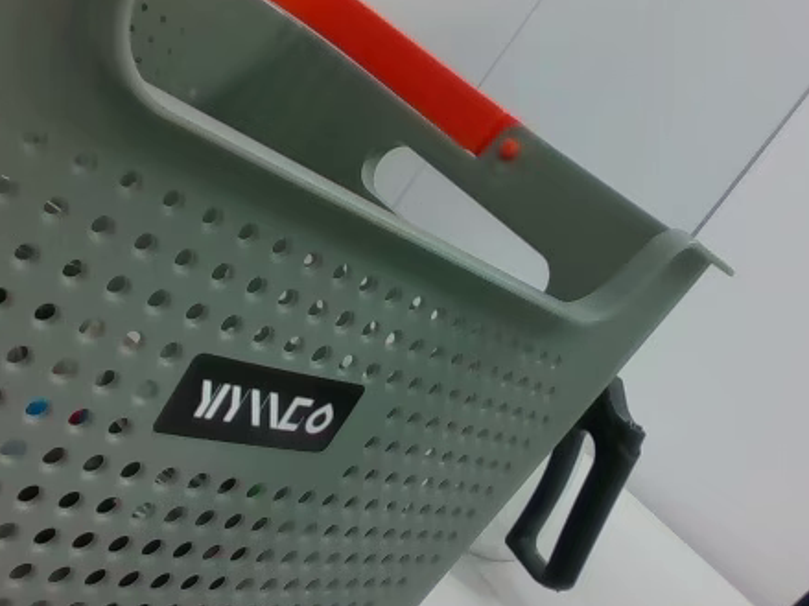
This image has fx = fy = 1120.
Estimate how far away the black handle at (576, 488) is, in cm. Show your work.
Real size ≈ 10.0 cm
Edges: (532, 575), (624, 395)
Size in pixels = √((624 - 532)² + (575 - 395)²) = 202 px
Depth = focal length × real size / size in pixels = 1120 × 10.0 / 202 = 55.4 cm
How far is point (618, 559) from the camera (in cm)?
75.8
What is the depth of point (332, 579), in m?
0.334
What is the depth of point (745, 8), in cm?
77.8
